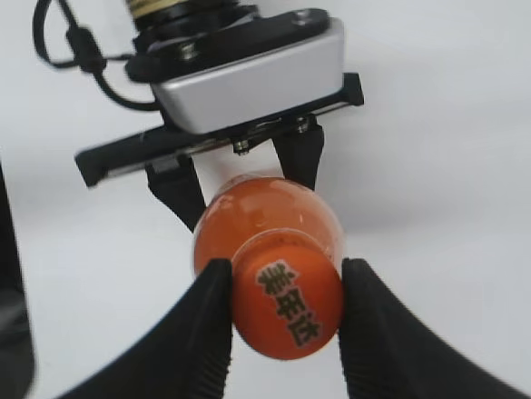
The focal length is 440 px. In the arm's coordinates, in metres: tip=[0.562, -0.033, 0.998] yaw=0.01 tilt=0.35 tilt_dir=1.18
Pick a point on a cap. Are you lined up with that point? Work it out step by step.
Cap: at (288, 308)
Going straight down, the gripper lands at: (288, 294)
Offset right in the image ≈ -0.002 m
Offset up in the image ≈ 0.000 m
Image right, in the arm's axes = (cos(yaw), sin(yaw)) = (cos(0.01), sin(0.01)) = (1.000, 0.010)
Image up, in the arm's axes = (-sin(yaw), cos(yaw)) = (-0.010, 1.000)
Move = offset right · image right + offset up · image up = -0.002 · (1.000, 0.010) + 0.000 · (-0.010, 1.000) = (-0.002, 0.000) m
New position = tip + move = (0.562, -0.033) + (-0.002, 0.000) = (0.560, -0.033) m
Distance to move = √((-0.002)² + 0.000²) = 0.002 m
Lined up (within 0.02 m)? 0.002 < 0.02, so yes
